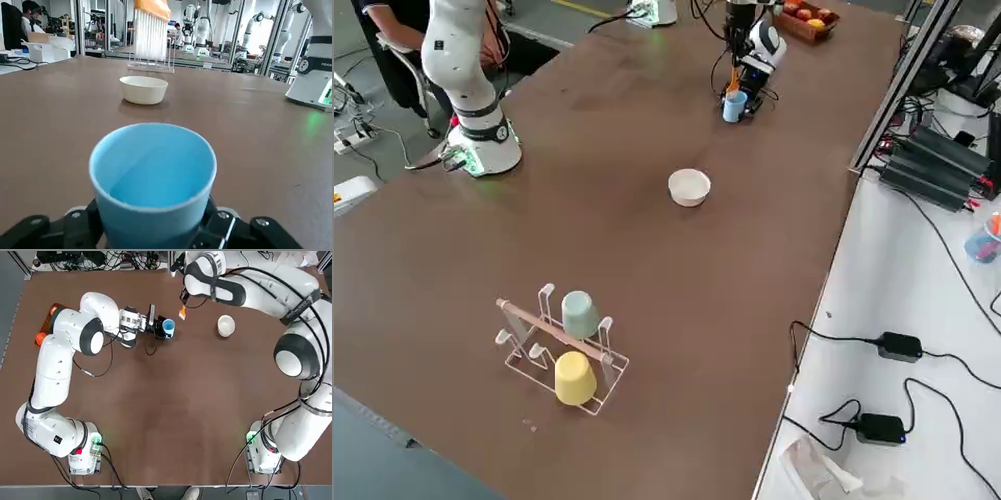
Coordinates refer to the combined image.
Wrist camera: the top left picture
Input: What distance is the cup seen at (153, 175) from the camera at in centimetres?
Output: 15.5 centimeters
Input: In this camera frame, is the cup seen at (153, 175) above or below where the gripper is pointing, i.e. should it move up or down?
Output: up
